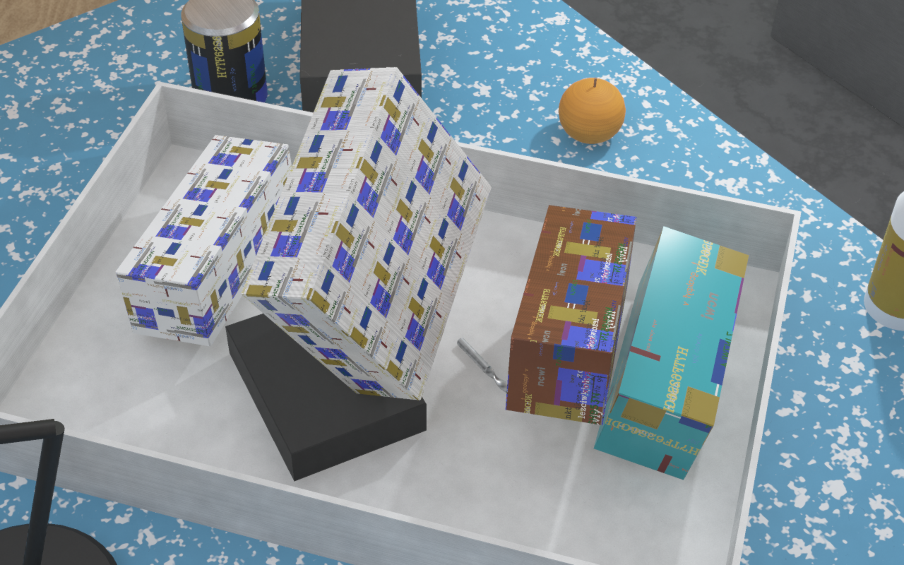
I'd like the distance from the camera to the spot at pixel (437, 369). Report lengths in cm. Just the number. 117.3
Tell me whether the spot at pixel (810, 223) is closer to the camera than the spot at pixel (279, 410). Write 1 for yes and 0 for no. 0
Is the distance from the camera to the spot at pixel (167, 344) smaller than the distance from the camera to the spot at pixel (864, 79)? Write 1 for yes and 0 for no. 1
